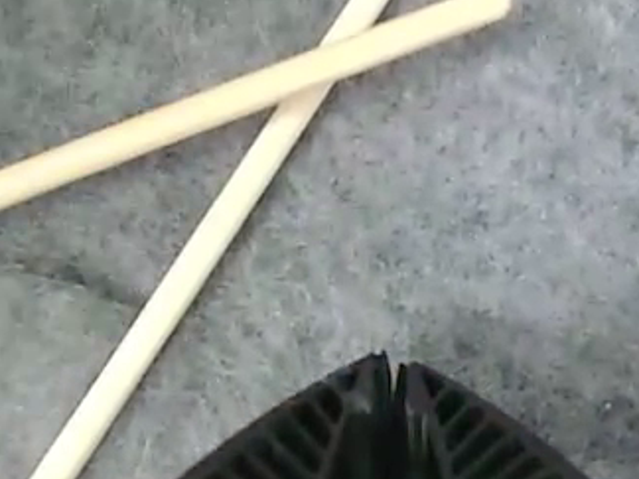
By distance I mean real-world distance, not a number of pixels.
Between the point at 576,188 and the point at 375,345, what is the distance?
0.043m

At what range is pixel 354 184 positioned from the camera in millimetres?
153

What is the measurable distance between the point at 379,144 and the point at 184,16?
0.042 meters

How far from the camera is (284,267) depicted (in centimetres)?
15.1

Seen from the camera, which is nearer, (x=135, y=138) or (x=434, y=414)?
(x=434, y=414)

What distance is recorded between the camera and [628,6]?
0.154 meters

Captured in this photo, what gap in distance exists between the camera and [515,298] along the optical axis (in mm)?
146

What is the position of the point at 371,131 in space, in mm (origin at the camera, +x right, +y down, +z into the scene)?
(9, -19, 154)

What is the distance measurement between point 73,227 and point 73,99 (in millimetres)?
23

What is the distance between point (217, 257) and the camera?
151 millimetres

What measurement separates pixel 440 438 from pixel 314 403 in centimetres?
1.8

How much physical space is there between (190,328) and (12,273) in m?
0.031

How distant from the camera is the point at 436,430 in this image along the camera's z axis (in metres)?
0.113

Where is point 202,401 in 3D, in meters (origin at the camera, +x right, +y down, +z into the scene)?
(-0.019, 0.026, 0.148)

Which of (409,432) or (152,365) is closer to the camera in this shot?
(409,432)

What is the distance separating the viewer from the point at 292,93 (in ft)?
0.494

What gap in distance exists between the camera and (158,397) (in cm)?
14.9

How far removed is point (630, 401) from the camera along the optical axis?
0.141 m

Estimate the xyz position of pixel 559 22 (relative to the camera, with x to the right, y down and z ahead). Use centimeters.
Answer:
(4.2, -3.8, 15.4)

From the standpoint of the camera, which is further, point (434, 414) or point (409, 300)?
point (409, 300)
